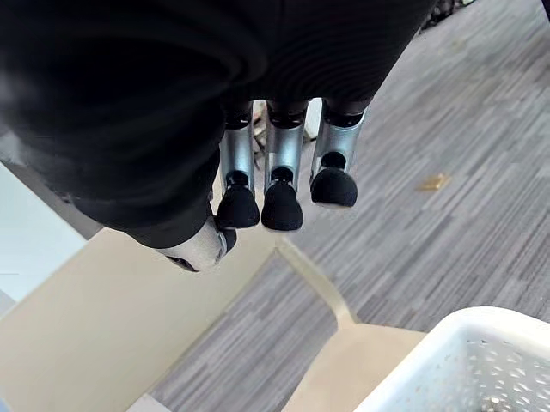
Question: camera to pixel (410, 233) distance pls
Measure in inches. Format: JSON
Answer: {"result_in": 41.1}

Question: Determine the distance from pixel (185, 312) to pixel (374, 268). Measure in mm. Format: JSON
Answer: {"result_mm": 864}

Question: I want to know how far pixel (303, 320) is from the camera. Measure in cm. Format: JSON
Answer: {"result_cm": 103.9}

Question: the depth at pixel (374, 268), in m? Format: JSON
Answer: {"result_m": 1.029}

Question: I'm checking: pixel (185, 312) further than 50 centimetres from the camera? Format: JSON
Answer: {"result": false}

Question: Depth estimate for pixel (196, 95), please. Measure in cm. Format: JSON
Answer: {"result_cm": 5.1}

